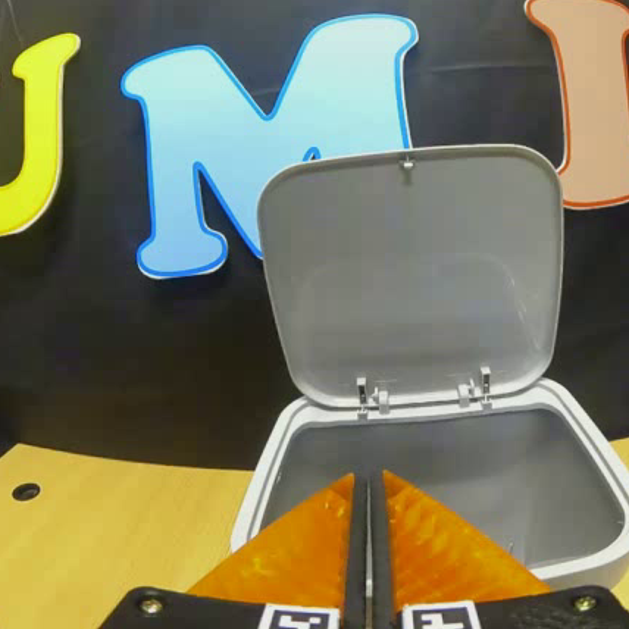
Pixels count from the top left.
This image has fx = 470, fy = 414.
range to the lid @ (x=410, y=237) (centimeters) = 29.3
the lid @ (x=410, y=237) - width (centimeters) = 19.6
